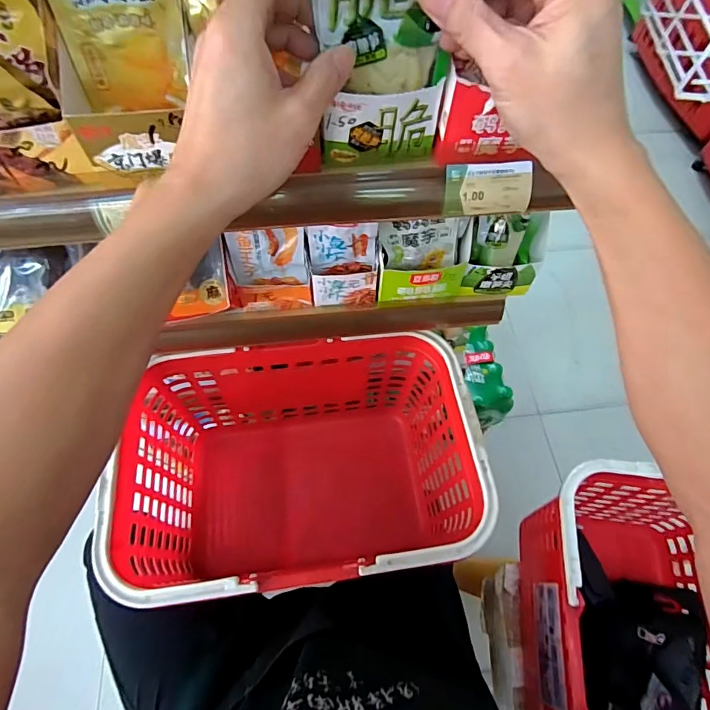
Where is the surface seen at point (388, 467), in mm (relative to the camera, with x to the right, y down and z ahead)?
(56, 190, 743)

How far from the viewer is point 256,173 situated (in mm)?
239

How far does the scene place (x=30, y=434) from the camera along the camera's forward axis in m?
0.202

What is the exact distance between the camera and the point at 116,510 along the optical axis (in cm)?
48.3

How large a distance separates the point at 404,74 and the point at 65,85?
22.5 cm

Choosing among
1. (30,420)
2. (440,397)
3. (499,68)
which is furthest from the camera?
(440,397)

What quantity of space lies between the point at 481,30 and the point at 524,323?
1.232 m

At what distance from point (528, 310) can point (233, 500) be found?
1038mm

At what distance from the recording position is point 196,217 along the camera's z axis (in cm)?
23.0

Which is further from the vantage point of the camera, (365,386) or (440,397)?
(365,386)

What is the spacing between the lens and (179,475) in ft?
2.179

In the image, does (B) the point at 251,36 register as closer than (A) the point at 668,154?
Yes

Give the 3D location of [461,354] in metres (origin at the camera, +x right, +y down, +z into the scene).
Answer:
(0.177, -0.001, 0.728)

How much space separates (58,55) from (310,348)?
0.396 m

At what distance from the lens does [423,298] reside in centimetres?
51.5

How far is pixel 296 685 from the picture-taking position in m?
0.378

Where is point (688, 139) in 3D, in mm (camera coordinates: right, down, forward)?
(1450, -938, 1905)

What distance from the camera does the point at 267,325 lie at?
57.1 centimetres

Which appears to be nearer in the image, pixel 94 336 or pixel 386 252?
pixel 94 336

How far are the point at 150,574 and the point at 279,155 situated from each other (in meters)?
0.508

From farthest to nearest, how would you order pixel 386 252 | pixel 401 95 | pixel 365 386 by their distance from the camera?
pixel 365 386, pixel 386 252, pixel 401 95

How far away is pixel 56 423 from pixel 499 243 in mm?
439

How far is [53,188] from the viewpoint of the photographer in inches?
13.32
